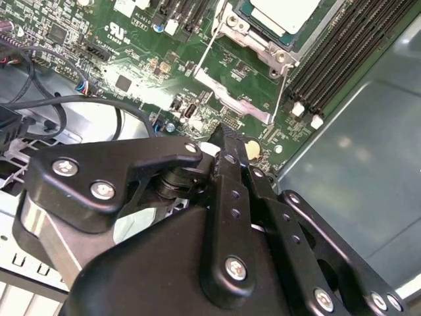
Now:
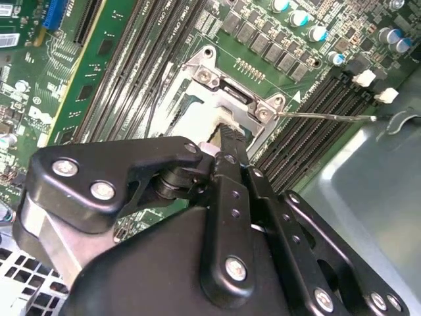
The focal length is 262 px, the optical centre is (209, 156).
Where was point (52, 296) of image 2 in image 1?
hidden
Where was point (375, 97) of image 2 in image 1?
out of view
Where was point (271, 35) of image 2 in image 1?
out of view
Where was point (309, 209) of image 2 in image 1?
on the gripper
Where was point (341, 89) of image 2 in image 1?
out of view
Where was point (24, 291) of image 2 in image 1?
hidden
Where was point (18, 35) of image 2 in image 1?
out of view
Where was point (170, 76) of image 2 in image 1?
out of view
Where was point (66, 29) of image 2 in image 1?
out of view
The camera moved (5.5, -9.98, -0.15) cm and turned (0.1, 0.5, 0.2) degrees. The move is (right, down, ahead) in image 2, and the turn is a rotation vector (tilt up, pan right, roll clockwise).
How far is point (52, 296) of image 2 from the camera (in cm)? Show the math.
Match in image 1: hidden, so can't triangulate
Depth by eye: about 24.1 cm
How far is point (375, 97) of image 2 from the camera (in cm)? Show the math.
Match in image 1: out of view, so can't triangulate
Depth by eye: about 16.1 cm
